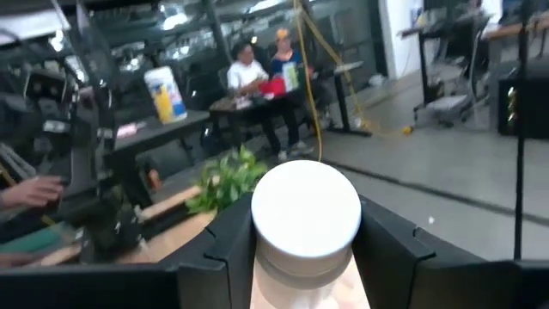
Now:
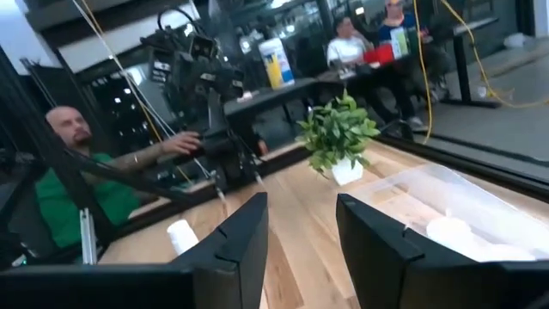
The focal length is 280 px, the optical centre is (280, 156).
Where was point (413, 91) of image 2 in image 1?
[304, 120]
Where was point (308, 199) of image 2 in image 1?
hidden
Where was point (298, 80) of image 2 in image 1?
[192, 113]
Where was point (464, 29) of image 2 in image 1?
[341, 70]
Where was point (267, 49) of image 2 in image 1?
[155, 79]
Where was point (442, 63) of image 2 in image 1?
[326, 95]
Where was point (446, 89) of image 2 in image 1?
[330, 119]
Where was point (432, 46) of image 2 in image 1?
[318, 82]
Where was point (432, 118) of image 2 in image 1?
[321, 144]
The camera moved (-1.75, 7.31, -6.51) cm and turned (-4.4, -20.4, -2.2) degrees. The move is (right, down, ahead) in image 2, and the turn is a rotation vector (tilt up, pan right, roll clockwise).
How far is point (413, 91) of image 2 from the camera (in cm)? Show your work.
In image 1: (304, 120)
Lens distortion: small
Without the rotation = (304, 120) rotated by (4.4, 20.4, 2.2) degrees = (416, 96)
Shift in y = 96 - 91 = 5 px, too small to triangulate
Depth ≈ 327.6 cm
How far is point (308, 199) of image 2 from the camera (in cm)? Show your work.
In image 1: hidden, so can't triangulate
Depth ≈ 56.5 cm
